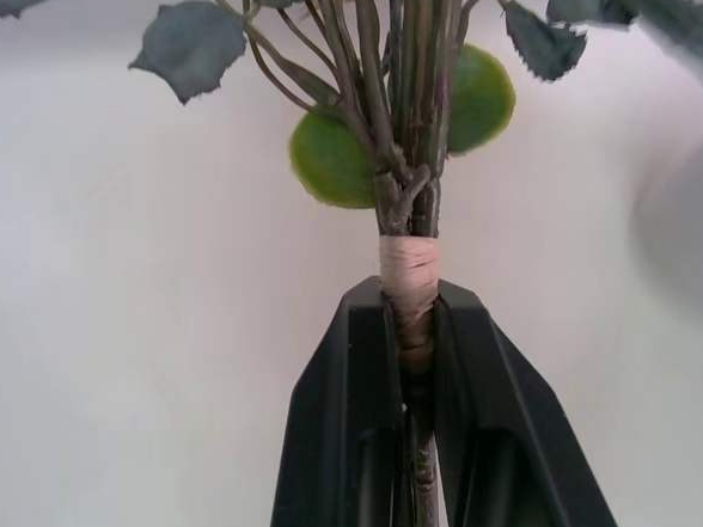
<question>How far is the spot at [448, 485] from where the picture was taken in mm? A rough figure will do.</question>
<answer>Its depth is about 68 mm.</answer>
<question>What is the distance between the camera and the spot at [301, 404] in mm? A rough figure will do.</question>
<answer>Approximately 65 mm.</answer>
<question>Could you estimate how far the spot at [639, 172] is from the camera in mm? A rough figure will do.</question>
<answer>The spot at [639, 172] sits about 255 mm away.</answer>
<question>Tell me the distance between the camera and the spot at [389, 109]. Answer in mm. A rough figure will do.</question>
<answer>I'd say 85 mm.</answer>
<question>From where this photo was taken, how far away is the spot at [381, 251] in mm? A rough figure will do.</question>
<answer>About 83 mm from the camera.</answer>
